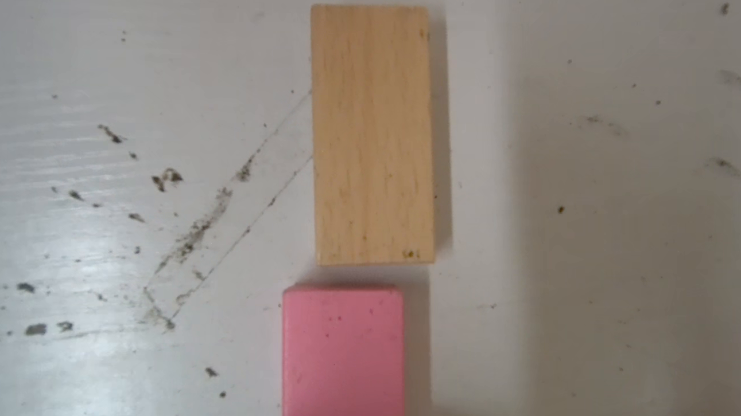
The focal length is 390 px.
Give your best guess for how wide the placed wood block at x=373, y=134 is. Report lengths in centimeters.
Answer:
about 2.9 centimeters
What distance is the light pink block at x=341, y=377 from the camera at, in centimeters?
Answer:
about 8.8 centimeters
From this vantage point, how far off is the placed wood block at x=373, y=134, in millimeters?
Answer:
about 93 millimeters
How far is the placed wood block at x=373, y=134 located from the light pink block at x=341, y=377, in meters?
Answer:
about 0.054 meters
